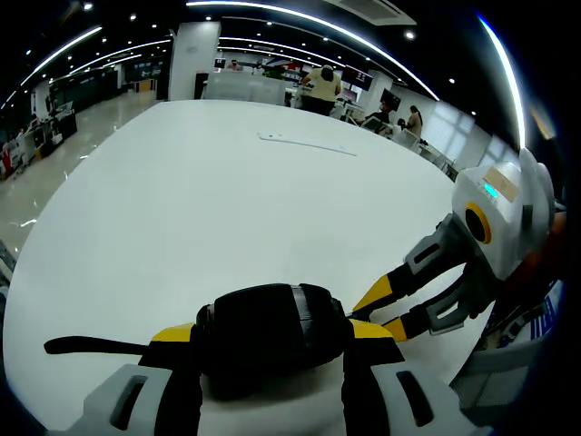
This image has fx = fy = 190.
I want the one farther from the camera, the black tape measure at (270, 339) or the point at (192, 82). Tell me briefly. It would be the point at (192, 82).
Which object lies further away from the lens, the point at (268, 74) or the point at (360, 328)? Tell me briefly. The point at (268, 74) is more distant.
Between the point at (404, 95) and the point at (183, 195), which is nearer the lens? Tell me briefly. the point at (183, 195)
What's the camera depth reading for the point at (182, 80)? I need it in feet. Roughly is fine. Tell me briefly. The point at (182, 80) sits about 11 ft away.
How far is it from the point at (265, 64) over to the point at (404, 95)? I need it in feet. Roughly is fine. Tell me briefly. I get 15 ft.
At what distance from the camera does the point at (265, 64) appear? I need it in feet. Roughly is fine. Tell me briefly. Roughly 13 ft.
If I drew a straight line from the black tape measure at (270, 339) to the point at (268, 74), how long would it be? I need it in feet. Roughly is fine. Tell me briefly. They're about 16 ft apart.
